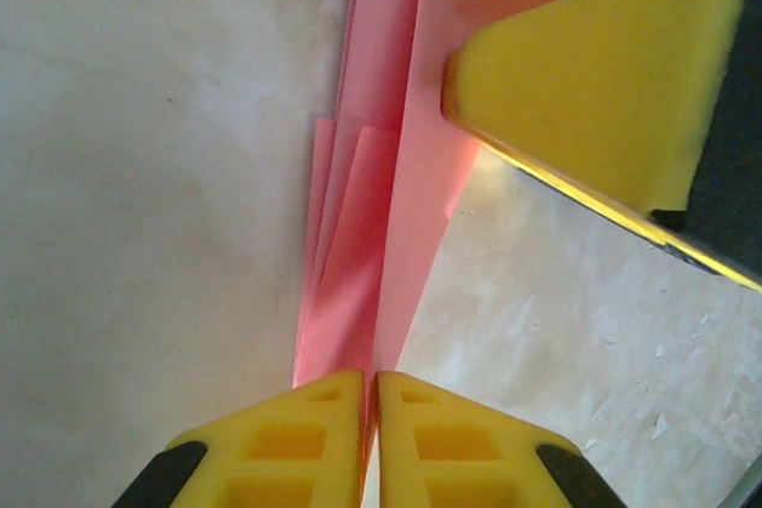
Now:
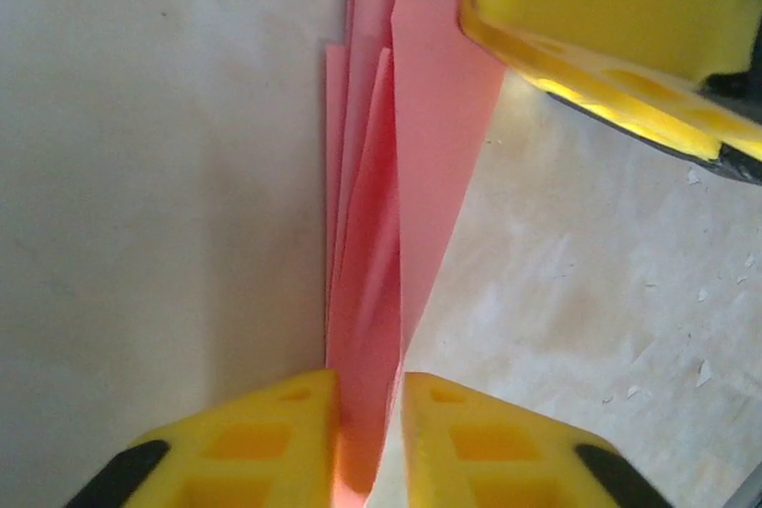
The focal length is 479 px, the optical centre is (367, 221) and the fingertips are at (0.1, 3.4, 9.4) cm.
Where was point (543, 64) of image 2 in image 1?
[512, 154]
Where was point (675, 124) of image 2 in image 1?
[629, 219]
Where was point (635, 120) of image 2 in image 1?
[596, 205]
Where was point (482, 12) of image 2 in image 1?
[463, 116]
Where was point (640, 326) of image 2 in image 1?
[599, 381]
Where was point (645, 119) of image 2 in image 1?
[604, 207]
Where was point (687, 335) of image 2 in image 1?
[644, 389]
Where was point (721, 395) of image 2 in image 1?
[676, 448]
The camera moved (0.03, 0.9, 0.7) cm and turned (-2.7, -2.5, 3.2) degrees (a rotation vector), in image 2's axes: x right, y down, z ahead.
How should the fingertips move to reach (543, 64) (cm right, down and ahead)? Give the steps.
Same point in image 1: (512, 154)
Lens distortion: small
Without the rotation = (512, 154) rotated by (2.7, 2.5, -3.2) degrees = (532, 121)
Disparity in y = 121 − 64 = 57 px
Pixels from centre = 121 − 221 = -100 px
Depth = (focal length × move down − pixels from centre × move ahead) / disparity = (479 × 0.9 − (-100) × 0.7) / 57 = (431.1 − (-70)) / 57 = 501.1 / 57 = 8.8 cm
Right of the camera = (x − centre x) × depth / focal length = (543 − 367) × 8.8 / 479 = 3.2 cm
Down from the camera = (y − centre y) × depth / focal length = (64 − 221) × 8.8 / 479 = -2.9 cm
Offset = (right, down, depth) − fingertips = (3.2, -2.9, 8.8) − (0.1, 3.4, 9.4) = (3.1, -6.3, -0.6) cm
Between the fingers? no
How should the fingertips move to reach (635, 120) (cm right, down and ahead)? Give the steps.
Same point in image 1: (596, 205)
Lens distortion: small
Without the rotation = (596, 205) rotated by (2.7, 2.5, -3.2) degrees = (621, 168)
Disparity in y = 168 − 120 = 48 px
Pixels from centre = 168 − 221 = -53 px
Depth = (focal length × move down − pixels from centre × move ahead) / disparity = (479 × 0.9 − (-53) × 0.7) / 48 = (431.1 − (-37.1)) / 48 = 468.2 / 48 = 9.8 cm
Right of the camera = (x − centre x) × depth / focal length = (635 − 367) × 9.8 / 479 = 5.5 cm
Down from the camera = (y − centre y) × depth / focal length = (120 − 221) × 9.8 / 479 = -2.1 cm
Offset = (right, down, depth) − fingertips = (5.5, -2.1, 9.8) − (0.1, 3.4, 9.4) = (5.4, -5.5, 0.4) cm
Between the fingers? no
